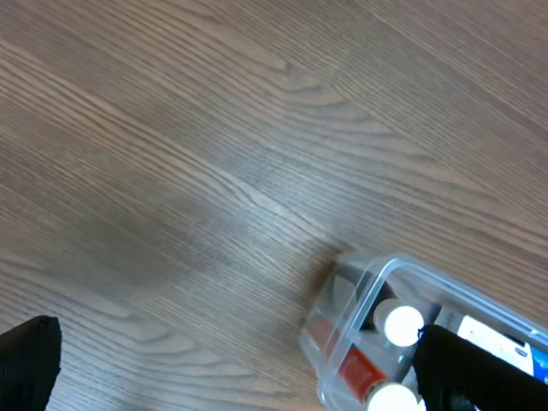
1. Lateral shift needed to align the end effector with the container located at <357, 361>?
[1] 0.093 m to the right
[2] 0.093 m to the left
1
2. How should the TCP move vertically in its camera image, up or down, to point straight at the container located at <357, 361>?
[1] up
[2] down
2
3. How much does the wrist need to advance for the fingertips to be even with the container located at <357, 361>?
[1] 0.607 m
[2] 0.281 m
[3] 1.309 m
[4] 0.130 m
4
